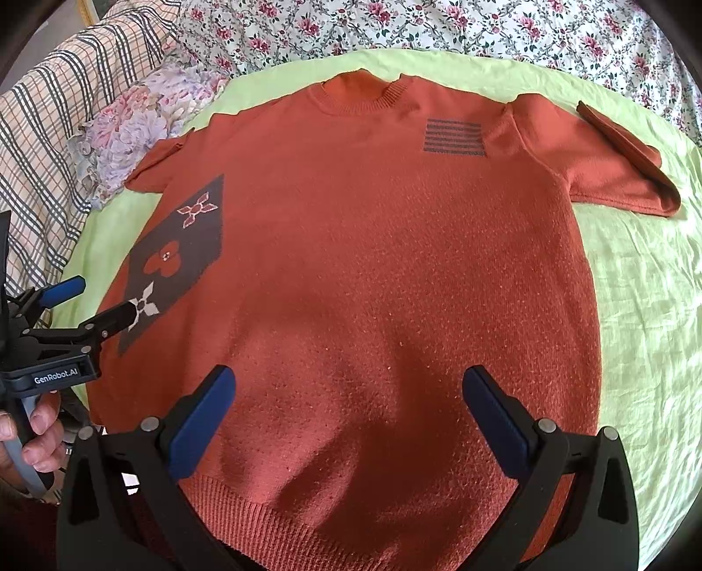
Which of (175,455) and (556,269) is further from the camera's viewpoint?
(556,269)

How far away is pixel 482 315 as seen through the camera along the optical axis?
15.3cm

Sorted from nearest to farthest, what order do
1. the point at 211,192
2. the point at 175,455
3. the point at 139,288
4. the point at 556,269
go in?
the point at 175,455, the point at 556,269, the point at 139,288, the point at 211,192

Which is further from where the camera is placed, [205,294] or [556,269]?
[205,294]

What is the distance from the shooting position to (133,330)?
7.51 inches

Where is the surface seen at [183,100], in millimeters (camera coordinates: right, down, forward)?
(-404, -463, 445)

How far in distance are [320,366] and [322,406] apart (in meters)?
0.02

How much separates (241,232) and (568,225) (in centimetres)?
28.5

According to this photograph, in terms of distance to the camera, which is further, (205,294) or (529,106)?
(529,106)

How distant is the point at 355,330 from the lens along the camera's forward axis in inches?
6.39

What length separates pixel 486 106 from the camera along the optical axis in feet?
0.91

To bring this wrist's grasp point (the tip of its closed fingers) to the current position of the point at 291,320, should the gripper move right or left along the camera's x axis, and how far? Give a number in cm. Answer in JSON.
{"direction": "left", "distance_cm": 3.8}

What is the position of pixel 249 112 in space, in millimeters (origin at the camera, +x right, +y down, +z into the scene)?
(-173, -309, 375)

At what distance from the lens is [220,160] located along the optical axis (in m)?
0.32

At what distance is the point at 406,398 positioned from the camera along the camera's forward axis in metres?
0.14

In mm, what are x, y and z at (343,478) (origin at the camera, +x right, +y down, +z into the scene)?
(-3, 102, 122)

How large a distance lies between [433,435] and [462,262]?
111 mm

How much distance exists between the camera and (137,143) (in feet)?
1.36

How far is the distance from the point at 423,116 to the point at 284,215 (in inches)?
8.93

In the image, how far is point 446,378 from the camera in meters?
0.14

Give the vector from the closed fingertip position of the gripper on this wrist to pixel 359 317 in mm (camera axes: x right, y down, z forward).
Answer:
(6, -20, 36)

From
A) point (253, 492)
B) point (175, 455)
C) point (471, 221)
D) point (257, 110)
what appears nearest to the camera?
point (175, 455)

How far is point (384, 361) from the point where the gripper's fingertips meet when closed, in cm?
2.9

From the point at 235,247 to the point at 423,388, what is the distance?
18.1 centimetres

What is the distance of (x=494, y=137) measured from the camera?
9.59 inches

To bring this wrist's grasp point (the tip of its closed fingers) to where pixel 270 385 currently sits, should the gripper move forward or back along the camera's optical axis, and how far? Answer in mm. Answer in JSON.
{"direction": "forward", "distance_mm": 21}

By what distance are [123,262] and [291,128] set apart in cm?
28.0
